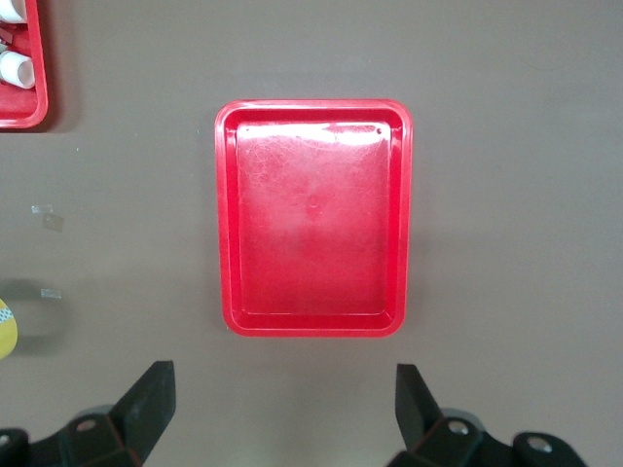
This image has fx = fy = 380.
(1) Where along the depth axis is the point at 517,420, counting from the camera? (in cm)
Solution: Around 60.0 cm
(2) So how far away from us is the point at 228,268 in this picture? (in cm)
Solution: Around 53.5 cm
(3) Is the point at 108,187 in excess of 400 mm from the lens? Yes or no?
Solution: Yes
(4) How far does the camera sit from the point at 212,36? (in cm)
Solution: Around 51.1 cm
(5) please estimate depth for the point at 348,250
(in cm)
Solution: Around 55.7 cm
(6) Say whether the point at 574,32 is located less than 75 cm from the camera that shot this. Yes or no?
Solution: Yes
